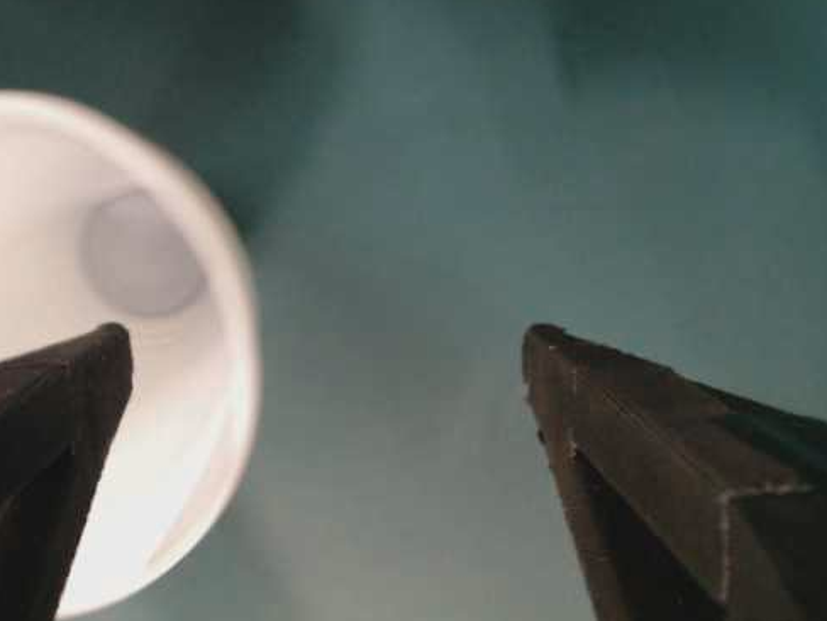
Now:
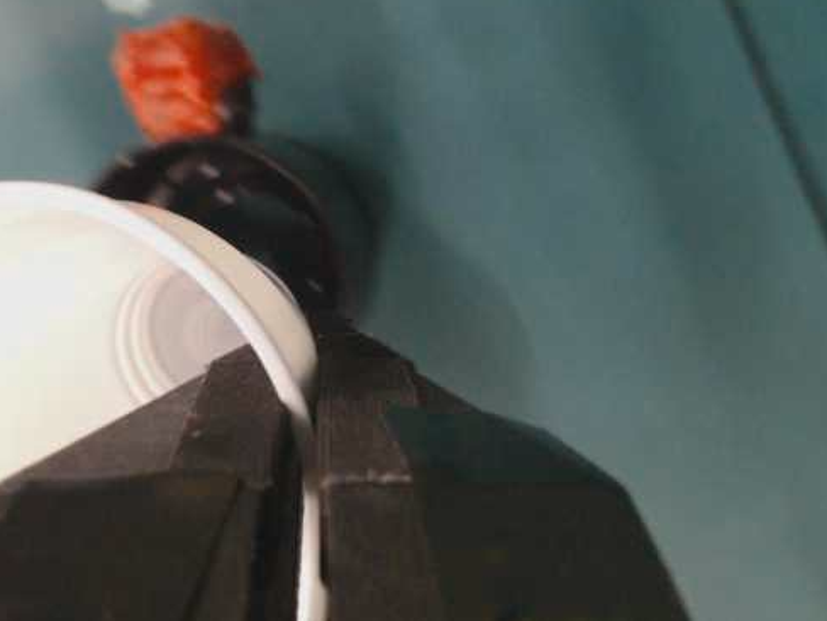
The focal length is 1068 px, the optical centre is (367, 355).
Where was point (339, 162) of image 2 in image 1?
out of view
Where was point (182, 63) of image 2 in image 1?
out of view
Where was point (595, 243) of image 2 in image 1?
out of view
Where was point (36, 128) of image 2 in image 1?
out of view
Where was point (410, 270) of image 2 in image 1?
out of view
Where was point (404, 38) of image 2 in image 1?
out of view
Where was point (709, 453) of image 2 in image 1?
[582, 88]
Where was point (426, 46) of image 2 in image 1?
out of view
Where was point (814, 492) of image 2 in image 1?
[737, 141]
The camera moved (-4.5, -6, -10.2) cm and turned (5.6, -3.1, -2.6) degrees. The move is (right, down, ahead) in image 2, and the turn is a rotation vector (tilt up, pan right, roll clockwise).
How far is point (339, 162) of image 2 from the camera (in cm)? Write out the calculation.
Same point in image 1: out of view, so can't triangulate
Depth ≈ 31.5 cm
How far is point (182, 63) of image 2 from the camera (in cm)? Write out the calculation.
Same point in image 1: out of view, so can't triangulate
Depth ≈ 24.4 cm
